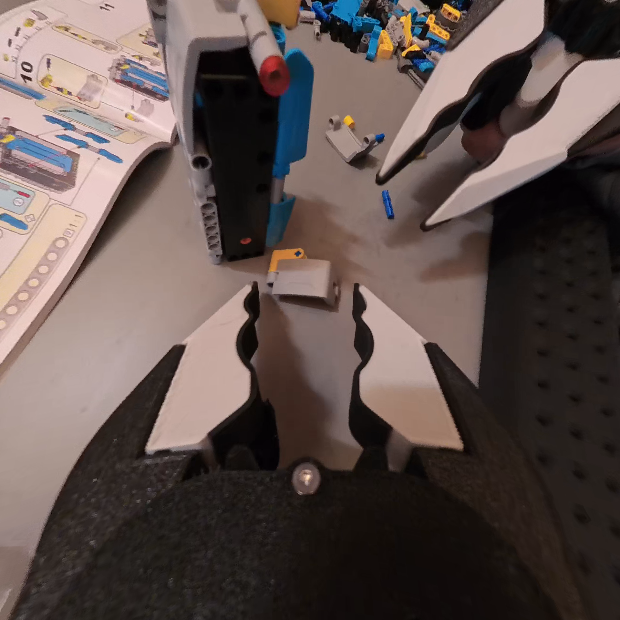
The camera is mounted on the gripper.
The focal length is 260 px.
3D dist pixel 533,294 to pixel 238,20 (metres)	0.222
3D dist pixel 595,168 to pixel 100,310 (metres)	0.387
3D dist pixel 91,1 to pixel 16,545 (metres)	0.360
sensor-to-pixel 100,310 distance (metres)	0.143
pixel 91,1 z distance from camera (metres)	0.207
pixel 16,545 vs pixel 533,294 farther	pixel 533,294
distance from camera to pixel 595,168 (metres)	0.222
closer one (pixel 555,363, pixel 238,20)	pixel 238,20
